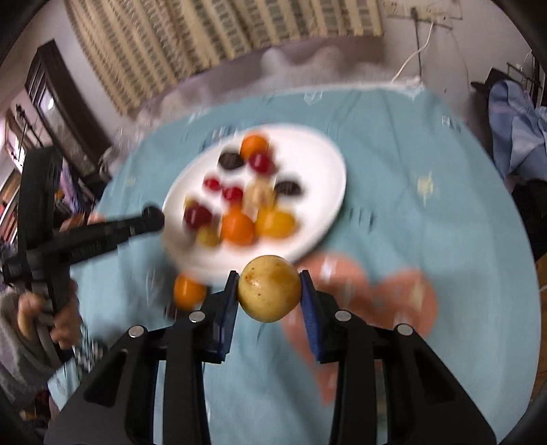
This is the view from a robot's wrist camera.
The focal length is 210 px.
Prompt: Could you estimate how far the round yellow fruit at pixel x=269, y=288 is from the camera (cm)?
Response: Roughly 9.8 centimeters.

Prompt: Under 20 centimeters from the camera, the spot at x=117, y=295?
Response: No.

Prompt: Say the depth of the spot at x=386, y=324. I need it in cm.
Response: Roughly 14.3 centimeters.

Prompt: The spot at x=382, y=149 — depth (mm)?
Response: Roughly 252 millimeters.

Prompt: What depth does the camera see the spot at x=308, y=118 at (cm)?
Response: Roughly 35.2 centimeters.

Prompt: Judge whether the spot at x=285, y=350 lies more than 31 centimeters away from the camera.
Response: No.

